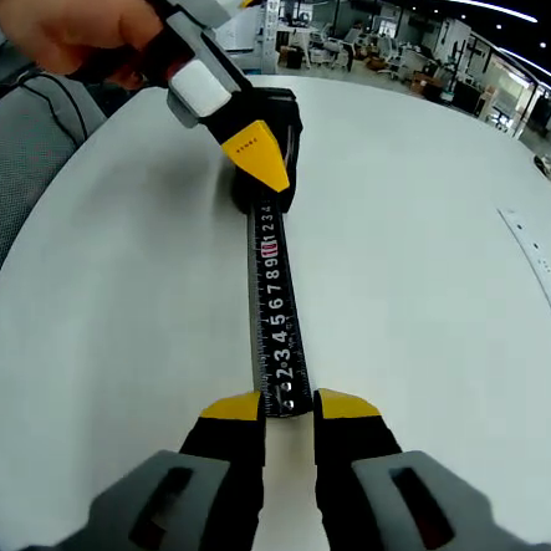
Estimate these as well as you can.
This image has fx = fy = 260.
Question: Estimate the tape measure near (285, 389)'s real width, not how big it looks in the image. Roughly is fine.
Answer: 2cm.

